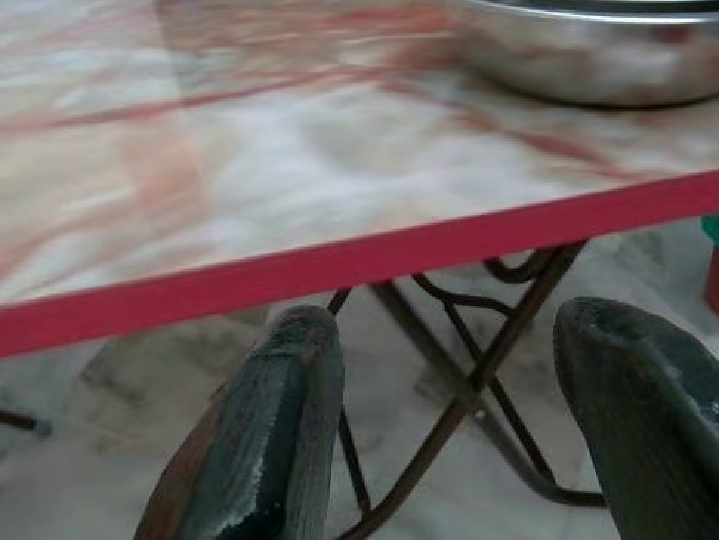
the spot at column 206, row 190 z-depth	20.5 centimeters
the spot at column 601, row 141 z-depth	21.8 centimeters
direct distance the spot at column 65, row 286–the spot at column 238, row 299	4.8 centimeters
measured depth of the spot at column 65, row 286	17.0 centimeters
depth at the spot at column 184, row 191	20.7 centimeters
